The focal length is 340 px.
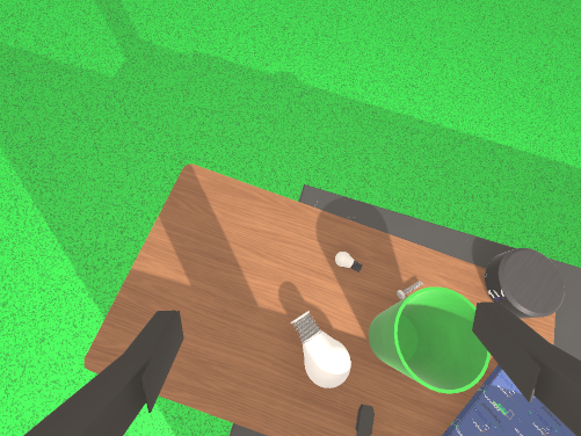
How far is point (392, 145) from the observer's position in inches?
63.89

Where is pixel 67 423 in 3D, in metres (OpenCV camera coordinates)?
(-0.043, 0.040, 0.065)

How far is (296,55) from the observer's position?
174.6 centimetres

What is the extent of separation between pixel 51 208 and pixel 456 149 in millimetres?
1820

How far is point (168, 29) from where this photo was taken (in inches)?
67.52

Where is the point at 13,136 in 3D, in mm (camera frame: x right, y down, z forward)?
(-1175, -347, 1440)

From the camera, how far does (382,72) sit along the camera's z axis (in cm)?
176.7

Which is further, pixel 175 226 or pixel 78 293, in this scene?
pixel 78 293

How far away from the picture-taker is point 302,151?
1.561 meters

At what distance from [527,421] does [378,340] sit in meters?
0.203

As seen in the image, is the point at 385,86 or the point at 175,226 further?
the point at 385,86

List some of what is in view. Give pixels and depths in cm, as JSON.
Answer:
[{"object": "bulb", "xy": [322, 354], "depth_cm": 34.7}, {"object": "cup", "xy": [431, 340], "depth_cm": 37.8}, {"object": "plug", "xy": [364, 423], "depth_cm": 36.2}, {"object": "bolt", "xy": [408, 290], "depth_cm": 41.8}, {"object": "can", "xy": [524, 283], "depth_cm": 40.8}]

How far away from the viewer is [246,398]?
368 millimetres

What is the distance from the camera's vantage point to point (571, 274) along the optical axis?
18.02 inches

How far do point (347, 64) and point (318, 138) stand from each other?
488 mm

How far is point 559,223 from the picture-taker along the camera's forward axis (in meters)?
1.576

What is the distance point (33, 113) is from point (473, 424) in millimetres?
1865

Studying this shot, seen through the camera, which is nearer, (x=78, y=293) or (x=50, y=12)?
(x=78, y=293)
